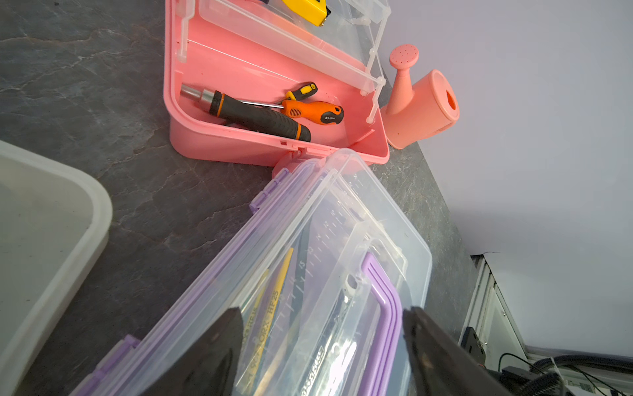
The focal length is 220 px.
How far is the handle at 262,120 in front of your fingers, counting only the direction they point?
19.9 cm
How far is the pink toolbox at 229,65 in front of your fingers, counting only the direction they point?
25.5 cm
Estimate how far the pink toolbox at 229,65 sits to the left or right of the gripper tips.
left: 11.1 cm
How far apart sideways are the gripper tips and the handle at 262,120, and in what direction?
left: 6.3 cm
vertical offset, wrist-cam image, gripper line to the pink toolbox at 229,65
up: 9.9 cm
